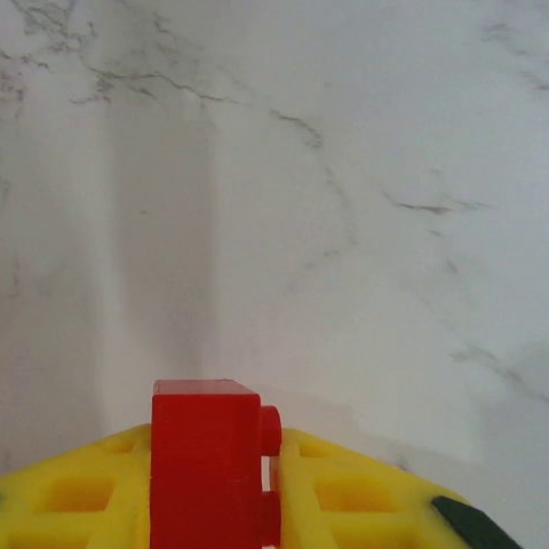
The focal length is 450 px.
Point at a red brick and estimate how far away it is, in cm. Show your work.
Position in the image: (207, 440)
Opposite edges: (151, 464), (261, 464)
Size in the image = 261 - 151 = 110 px
Physical size: about 1.9 cm
Depth = focal length * physical size / size in the image = 450 * 1.9 / 110 = 7.8 cm
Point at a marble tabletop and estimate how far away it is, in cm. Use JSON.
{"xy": [328, 172], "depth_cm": 12.7}
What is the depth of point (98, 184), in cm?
13.9
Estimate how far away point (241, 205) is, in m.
0.13
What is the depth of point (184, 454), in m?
0.08
